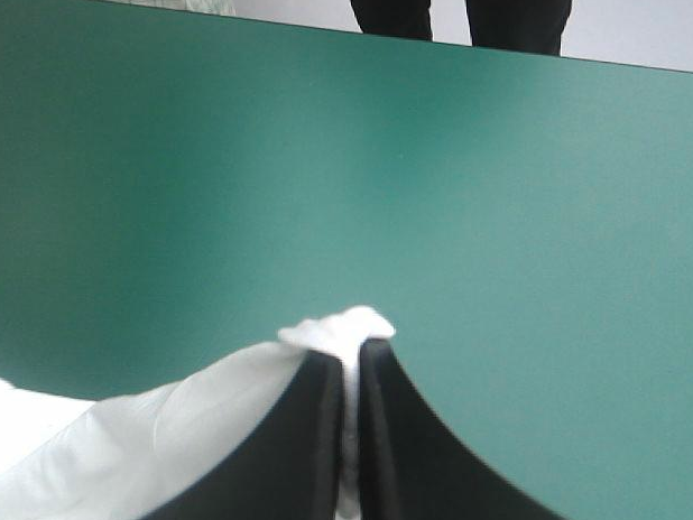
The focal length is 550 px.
measured distance the surface at (x=617, y=396) to the surface at (x=304, y=90):
13.8in
the surface at (x=476, y=187) or the surface at (x=103, y=362) in front:
the surface at (x=103, y=362)
farthest of the surface at (x=617, y=396) and the surface at (x=282, y=442):
the surface at (x=617, y=396)
depth at the surface at (x=304, y=90):
19.6in
the surface at (x=136, y=307) depth from viewpoint:
15.7in
Distance (the surface at (x=103, y=362), the surface at (x=476, y=187)):
12.1in
